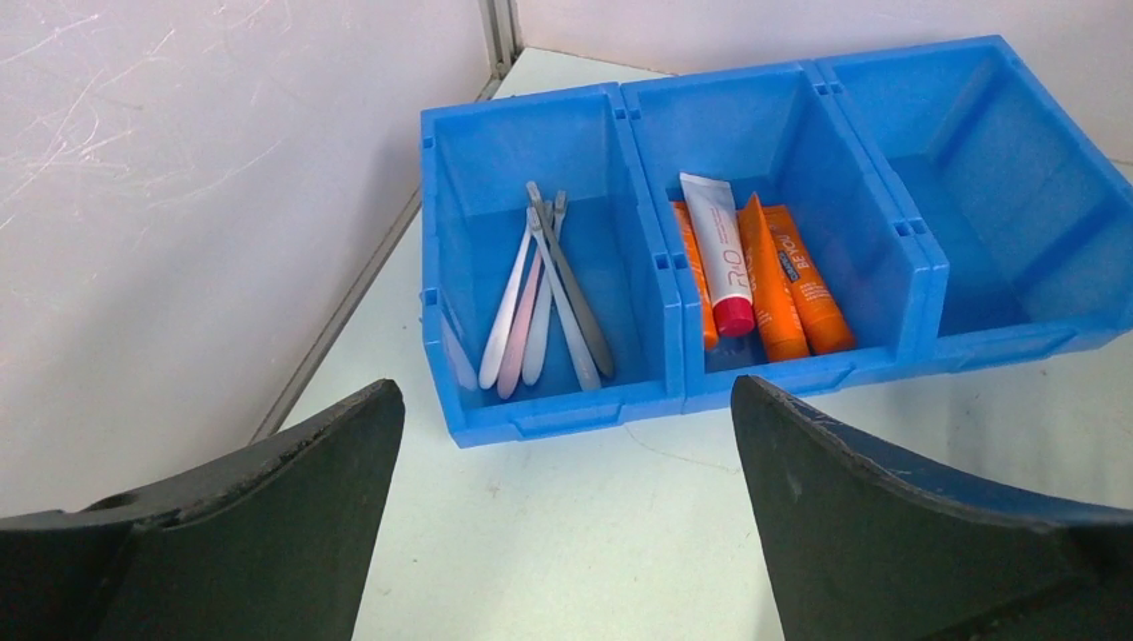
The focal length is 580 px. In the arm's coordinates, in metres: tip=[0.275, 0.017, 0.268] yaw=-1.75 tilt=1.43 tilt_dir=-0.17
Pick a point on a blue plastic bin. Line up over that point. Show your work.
Blue plastic bin: at (744, 127)
Where the gripper would land: (587, 566)
Error right in the image ~ 0.140 m
Error up in the image ~ 0.333 m
Image right, in the arm's axes = (cos(yaw), sin(yaw)) = (cos(-1.75), sin(-1.75)) = (-0.178, -0.984)
Image up, in the arm's axes = (-sin(yaw), cos(yaw)) = (0.984, -0.178)
Move = error right * image right + error up * image up = 0.140 * (-0.178, -0.984) + 0.333 * (0.984, -0.178) = (0.303, -0.197) m
Target = tip + move = (0.275, 0.017) + (0.303, -0.197) = (0.578, -0.180) m
Distance to move = sqrt(0.303**2 + (-0.197)**2) = 0.361 m
Already lined up (within 0.02 m)? 0.361 >= 0.02, so no
